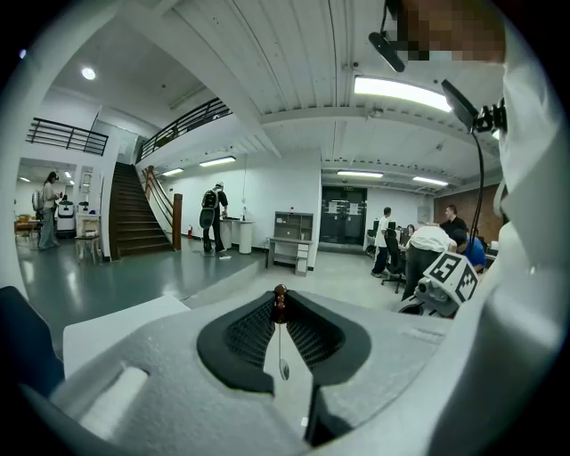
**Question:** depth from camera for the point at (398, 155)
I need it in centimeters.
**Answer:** 255.3 cm

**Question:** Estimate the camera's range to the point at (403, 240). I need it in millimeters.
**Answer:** 2633 mm

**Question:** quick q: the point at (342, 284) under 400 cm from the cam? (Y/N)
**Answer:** Y

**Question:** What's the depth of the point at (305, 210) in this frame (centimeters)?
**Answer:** 312.8 cm

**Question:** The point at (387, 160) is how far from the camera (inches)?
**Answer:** 116.4 in

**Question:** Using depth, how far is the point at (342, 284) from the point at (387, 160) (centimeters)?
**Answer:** 348.3 cm

